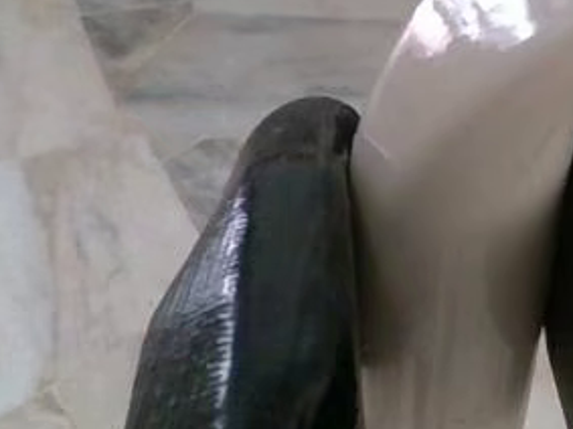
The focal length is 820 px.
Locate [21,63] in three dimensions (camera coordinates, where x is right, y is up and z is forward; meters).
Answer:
(-0.393, 0.227, 1.220)

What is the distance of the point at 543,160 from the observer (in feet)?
0.213

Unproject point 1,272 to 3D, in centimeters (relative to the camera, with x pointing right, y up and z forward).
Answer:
(-32.7, -6.4, 96.9)

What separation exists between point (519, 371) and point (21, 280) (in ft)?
3.075

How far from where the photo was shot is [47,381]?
887 mm

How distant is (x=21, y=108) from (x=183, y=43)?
28.1cm

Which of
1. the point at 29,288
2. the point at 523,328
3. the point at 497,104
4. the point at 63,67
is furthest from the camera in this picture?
the point at 63,67

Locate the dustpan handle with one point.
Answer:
[559,9]

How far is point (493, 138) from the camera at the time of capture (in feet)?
0.206

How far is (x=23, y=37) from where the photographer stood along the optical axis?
1265mm

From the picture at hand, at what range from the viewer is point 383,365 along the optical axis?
87 mm

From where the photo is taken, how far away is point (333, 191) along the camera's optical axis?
0.069 meters

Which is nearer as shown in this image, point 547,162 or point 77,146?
point 547,162

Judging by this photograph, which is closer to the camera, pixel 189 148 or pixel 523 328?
pixel 523 328

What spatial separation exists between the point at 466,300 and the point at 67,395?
0.858 m

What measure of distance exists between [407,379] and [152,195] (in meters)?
1.007

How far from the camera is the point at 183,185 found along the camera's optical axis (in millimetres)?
1093

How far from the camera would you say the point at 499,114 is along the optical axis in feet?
0.203
